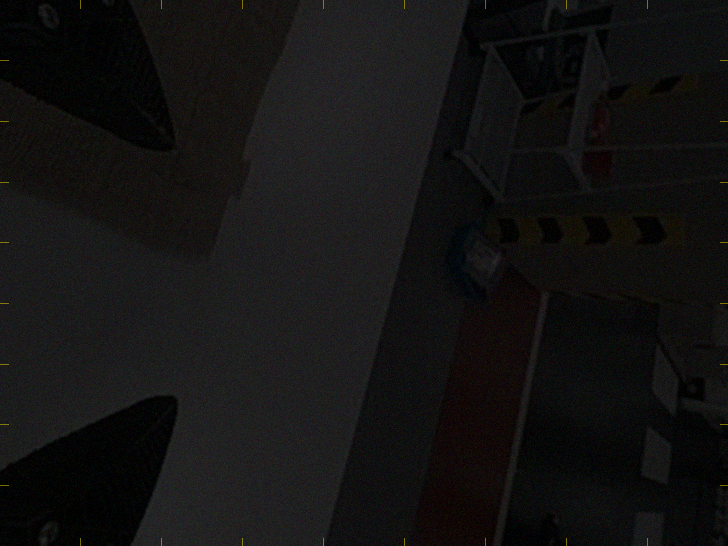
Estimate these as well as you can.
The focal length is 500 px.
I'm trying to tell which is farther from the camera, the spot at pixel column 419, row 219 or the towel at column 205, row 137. spot at pixel column 419, row 219
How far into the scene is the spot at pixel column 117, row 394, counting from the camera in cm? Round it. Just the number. 26
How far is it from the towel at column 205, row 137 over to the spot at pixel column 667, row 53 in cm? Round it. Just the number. 233
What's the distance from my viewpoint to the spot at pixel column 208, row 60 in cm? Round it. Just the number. 29
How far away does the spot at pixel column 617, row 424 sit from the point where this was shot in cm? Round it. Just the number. 444
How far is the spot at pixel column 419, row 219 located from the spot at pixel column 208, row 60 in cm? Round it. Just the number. 161
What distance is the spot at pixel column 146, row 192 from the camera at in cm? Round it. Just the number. 26
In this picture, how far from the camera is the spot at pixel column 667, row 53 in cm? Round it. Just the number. 200
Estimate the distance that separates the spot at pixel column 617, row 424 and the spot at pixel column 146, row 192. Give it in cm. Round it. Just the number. 503
